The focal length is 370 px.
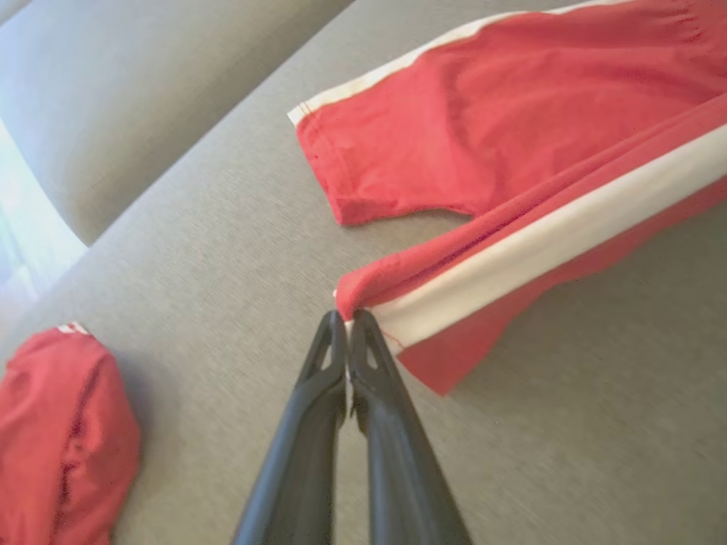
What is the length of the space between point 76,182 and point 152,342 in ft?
1.223

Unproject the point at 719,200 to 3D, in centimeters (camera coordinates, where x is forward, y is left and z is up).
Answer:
(21.7, -20.8, 4.2)

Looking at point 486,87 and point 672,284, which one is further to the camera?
point 486,87

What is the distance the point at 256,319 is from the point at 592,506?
0.208m

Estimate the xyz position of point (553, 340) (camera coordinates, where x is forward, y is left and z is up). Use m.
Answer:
(0.198, -0.101, -0.036)

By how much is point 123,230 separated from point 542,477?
37.8 cm

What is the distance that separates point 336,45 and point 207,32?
28.3 centimetres

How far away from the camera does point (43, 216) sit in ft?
3.615

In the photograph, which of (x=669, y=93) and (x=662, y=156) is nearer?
(x=662, y=156)

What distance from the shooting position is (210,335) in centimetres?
24.4

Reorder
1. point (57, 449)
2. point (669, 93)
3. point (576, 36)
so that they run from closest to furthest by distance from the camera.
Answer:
point (57, 449) < point (669, 93) < point (576, 36)

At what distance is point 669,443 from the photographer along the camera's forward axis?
0.577ft

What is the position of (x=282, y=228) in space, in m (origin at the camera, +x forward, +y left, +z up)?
(0.273, 0.060, 0.033)

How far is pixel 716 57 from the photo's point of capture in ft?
0.758

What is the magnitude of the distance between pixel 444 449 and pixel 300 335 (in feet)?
0.342

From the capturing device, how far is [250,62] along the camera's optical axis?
0.537 m

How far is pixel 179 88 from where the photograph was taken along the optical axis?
20.06 inches

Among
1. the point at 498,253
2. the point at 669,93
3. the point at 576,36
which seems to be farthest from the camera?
the point at 576,36

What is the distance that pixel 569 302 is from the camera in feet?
0.673

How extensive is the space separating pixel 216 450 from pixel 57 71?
792 millimetres

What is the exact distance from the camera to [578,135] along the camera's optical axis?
23.9cm

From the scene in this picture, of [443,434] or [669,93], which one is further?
[669,93]

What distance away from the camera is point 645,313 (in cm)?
19.8
